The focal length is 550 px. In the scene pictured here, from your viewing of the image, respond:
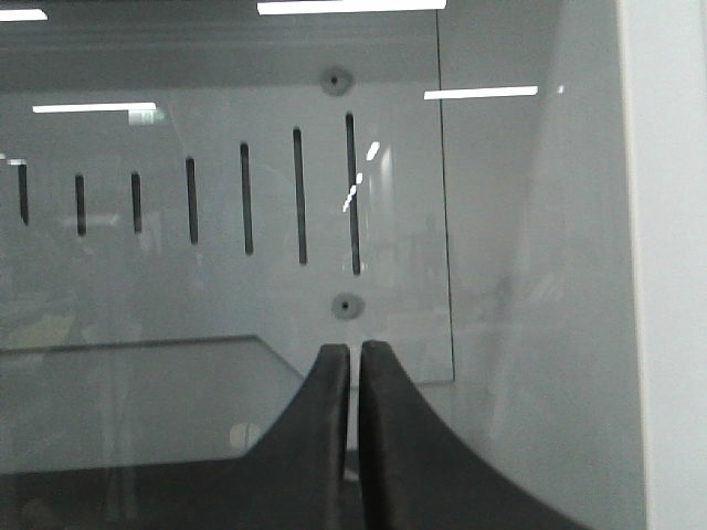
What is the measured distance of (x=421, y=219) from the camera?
1012 millimetres

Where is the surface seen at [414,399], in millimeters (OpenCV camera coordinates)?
(10, 26, 94)

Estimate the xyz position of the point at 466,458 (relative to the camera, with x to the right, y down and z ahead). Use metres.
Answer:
(0.015, 0.029, 0.076)

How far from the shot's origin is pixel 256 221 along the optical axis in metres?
0.987

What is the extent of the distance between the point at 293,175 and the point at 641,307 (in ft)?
2.816

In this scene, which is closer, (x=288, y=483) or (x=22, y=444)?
(x=288, y=483)

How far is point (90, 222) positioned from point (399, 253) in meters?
0.553

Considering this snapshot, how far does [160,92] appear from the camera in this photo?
97.0 centimetres

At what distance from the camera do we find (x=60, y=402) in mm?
990

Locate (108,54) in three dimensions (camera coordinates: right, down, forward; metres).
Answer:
(-0.432, -0.338, 0.963)

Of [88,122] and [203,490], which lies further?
[88,122]

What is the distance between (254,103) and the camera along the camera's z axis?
0.983 meters

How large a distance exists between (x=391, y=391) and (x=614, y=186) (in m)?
0.123

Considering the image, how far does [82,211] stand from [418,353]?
0.656 m

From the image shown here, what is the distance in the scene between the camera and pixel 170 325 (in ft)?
3.231

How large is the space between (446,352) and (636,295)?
0.874 meters

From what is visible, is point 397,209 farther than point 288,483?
Yes

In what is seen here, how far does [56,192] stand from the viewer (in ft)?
3.139

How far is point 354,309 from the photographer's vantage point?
1008 mm

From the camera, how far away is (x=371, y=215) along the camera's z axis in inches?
39.52

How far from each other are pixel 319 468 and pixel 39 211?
3.416 ft
